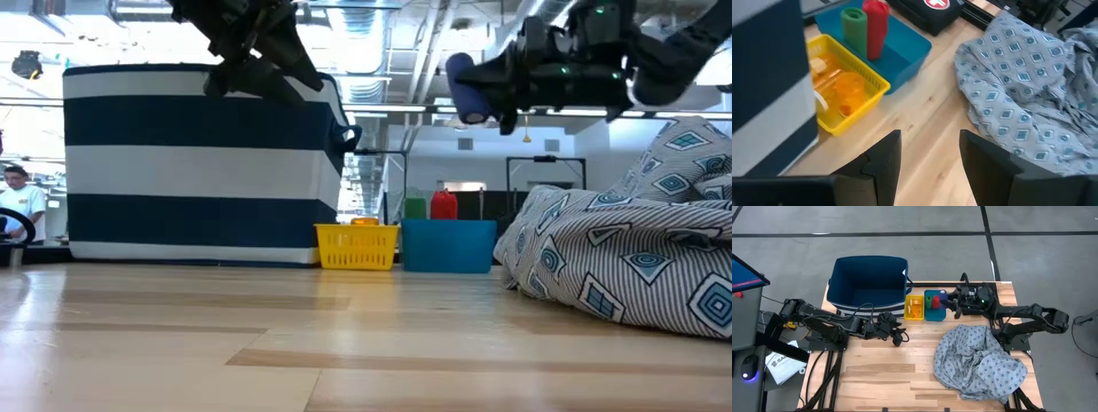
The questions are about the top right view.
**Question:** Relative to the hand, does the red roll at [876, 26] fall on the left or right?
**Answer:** Left

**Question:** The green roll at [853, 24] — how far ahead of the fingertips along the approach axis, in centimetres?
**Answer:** 20.9 centimetres

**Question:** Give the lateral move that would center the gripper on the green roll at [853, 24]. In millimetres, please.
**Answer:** Left: 106 millimetres

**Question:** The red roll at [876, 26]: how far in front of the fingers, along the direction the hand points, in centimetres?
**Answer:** 24.8 centimetres

